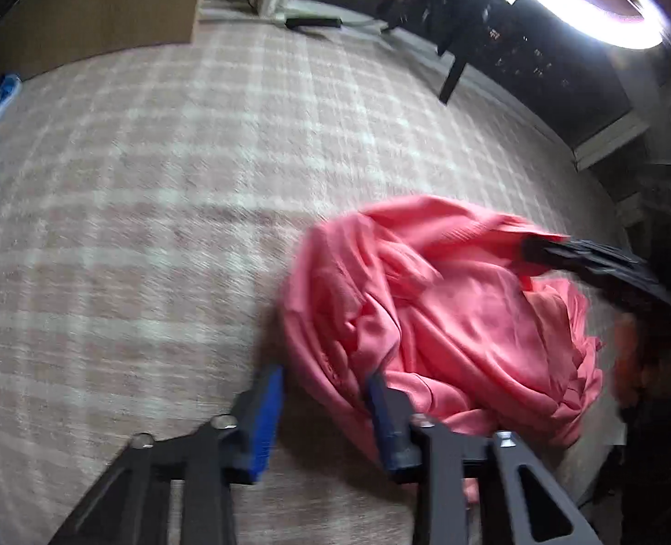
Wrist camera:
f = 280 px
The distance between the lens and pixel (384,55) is 305 mm.
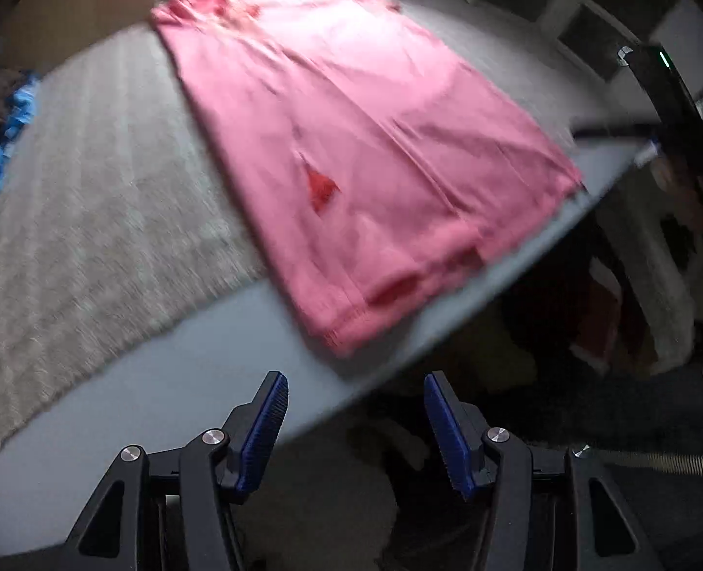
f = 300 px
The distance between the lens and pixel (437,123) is 213 mm.
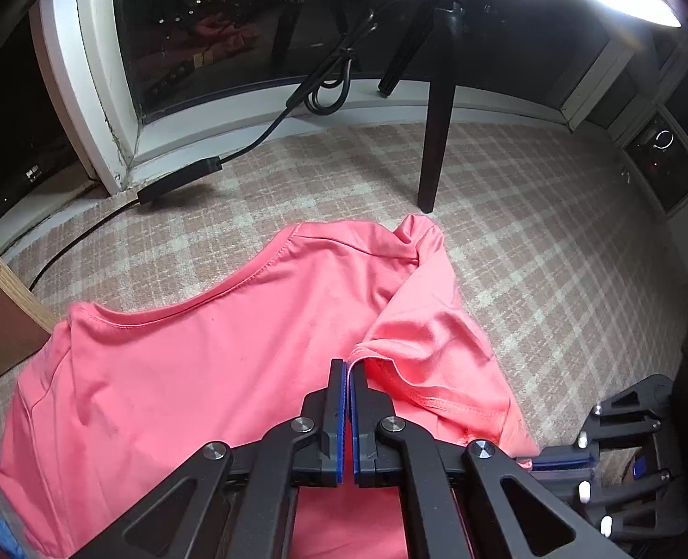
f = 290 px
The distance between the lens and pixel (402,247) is 171 mm.
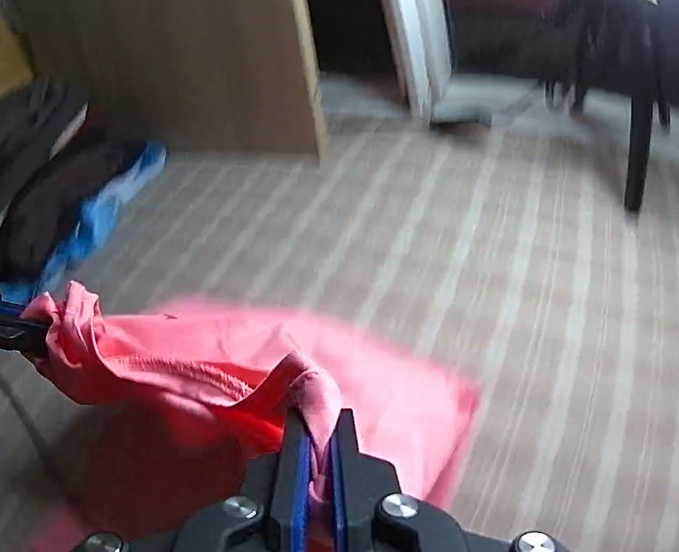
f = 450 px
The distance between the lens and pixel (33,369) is 372 mm.
